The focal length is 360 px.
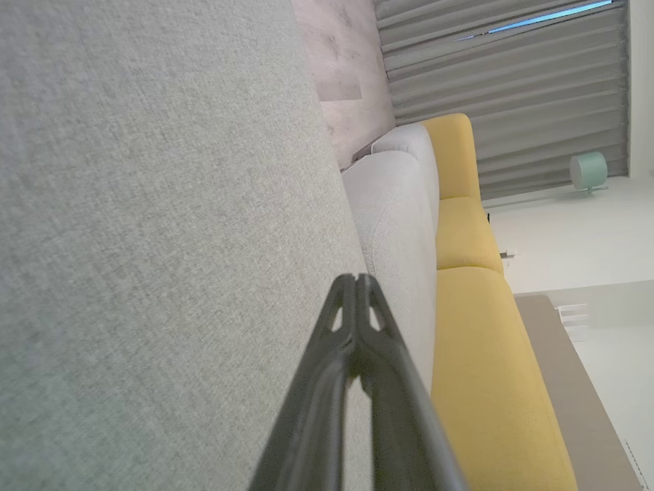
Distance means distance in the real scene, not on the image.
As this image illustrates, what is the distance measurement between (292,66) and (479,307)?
1.269 metres

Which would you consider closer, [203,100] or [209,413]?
[209,413]

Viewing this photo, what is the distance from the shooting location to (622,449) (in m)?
0.966

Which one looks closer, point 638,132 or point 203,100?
point 203,100

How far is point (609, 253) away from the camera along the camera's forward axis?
1.978m

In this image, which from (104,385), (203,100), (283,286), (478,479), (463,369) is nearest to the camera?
(104,385)

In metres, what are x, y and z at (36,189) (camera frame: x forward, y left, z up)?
(0.104, 0.082, 0.016)

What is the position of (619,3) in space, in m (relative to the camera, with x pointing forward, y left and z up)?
(2.676, -2.376, 1.983)

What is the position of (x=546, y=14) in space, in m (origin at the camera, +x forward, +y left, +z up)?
(2.853, -1.842, 1.951)

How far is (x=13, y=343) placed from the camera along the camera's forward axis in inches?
3.73

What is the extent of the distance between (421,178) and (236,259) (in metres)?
1.365

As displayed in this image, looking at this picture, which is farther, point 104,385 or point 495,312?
point 495,312

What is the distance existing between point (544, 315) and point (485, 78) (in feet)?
7.933

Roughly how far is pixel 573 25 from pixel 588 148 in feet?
3.468

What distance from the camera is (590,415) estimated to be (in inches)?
43.36

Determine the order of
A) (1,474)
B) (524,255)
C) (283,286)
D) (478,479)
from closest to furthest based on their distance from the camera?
(1,474), (283,286), (478,479), (524,255)

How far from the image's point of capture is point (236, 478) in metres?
0.157

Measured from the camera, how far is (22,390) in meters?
0.095

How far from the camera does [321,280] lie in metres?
0.263

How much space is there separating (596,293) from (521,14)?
2.511 m

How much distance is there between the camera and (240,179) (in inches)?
7.55

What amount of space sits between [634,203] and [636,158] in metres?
0.791

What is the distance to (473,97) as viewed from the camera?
3246 mm
